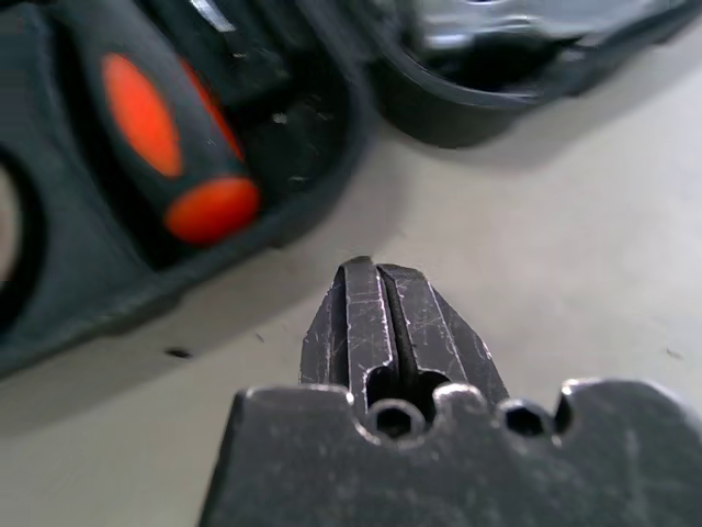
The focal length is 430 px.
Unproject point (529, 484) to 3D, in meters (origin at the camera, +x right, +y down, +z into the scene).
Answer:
(0.018, 0.022, 0.043)

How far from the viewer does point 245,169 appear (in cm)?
10.6

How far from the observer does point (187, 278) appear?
9.6 cm

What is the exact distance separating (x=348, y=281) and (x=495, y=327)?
2.12 inches

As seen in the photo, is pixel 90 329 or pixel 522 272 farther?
pixel 522 272

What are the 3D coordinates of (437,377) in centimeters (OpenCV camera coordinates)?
(1.3, 1.7, 6.3)

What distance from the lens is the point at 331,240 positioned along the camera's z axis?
122 mm

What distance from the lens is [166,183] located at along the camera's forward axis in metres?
0.099

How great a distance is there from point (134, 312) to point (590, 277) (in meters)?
0.121

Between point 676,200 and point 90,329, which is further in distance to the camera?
point 676,200

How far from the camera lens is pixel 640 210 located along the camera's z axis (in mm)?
129

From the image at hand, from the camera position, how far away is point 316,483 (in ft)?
0.140

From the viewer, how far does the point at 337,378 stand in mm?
63

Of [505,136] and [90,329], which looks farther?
[505,136]

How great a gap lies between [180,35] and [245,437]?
0.111 m

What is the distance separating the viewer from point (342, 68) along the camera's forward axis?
0.109 metres

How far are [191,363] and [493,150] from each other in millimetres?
106

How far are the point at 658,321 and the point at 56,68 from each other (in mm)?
173

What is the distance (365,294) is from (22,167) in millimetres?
89

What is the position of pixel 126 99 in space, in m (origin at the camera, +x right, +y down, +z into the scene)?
(-0.052, -0.039, 0.101)

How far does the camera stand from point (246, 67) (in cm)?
11.7
